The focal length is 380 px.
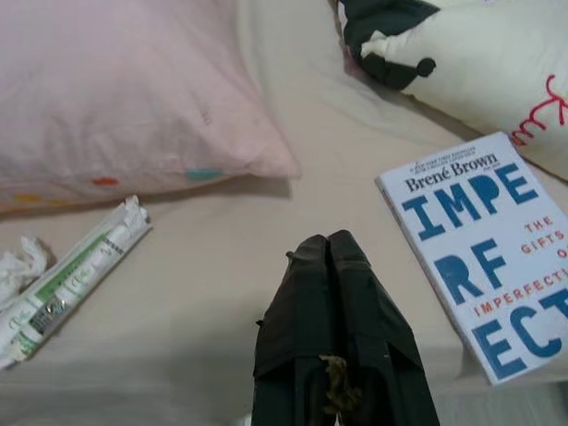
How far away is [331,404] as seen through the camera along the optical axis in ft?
0.211

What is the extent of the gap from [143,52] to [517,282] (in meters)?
0.354

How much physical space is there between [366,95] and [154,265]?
0.958 feet

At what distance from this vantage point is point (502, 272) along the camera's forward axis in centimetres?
32.7

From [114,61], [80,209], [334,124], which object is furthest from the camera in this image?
[334,124]

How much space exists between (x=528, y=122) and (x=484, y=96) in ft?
0.163

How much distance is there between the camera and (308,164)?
1.232 feet

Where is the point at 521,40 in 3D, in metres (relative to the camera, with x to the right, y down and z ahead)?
(0.235, -0.171, 0.364)

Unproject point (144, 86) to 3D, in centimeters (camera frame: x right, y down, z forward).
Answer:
(-9.8, -8.8, 26.2)

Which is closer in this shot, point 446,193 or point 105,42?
point 105,42

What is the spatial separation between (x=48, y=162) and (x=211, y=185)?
133 millimetres

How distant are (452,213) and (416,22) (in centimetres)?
20.9

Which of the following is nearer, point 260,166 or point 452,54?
point 260,166

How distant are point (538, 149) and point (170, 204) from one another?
14.47 inches

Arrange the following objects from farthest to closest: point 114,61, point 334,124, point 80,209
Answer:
point 334,124 → point 80,209 → point 114,61

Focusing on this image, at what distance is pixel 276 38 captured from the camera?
456 mm

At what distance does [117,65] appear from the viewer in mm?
257

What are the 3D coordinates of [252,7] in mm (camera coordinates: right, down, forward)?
(-40, -263, 477)

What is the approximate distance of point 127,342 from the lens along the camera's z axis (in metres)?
0.292

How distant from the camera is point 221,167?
0.965 feet

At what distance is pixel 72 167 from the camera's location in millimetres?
270

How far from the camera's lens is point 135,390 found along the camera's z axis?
1.033 ft

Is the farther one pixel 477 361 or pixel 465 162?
pixel 465 162
